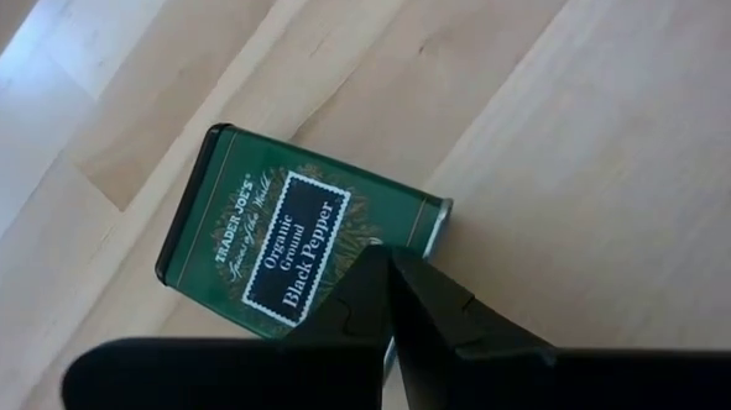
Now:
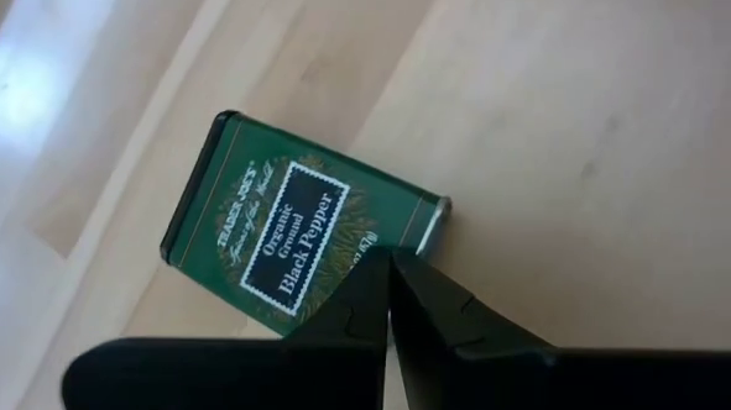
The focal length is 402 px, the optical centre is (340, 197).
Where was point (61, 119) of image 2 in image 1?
[131, 60]
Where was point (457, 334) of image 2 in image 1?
on the gripper
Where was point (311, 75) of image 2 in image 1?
[430, 47]
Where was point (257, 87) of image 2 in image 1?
[367, 52]
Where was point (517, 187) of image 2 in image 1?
[655, 195]
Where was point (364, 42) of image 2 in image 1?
[496, 19]
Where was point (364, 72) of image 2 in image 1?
[492, 51]
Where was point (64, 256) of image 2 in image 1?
[120, 209]
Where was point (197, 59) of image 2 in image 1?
[298, 14]
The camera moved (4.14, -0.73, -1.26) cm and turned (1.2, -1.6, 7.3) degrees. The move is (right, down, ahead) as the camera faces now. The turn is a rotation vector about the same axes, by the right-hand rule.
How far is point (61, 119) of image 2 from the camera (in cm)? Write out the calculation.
Same point in image 1: (131, 60)
Lens distortion: small
With the camera's turn undone = (131, 60) rotated by (-1.2, 1.6, -7.3) degrees = (131, 98)
Disparity in x = 131 - 61 = 70 px
Pixels from centre = 131 - 340 = -209 px
Depth = (focal length × move right - pixels from centre × move ahead) / disparity = (402 × 4.14 - (-209) × (-1.26)) / 70 = (1664.28 - 263.34) / 70 = 1400.94 / 70 = 20.0 cm
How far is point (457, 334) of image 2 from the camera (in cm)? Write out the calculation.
Same point in image 1: it moves with the camera, so can't triangulate
Estimated depth ≈ 6.1 cm
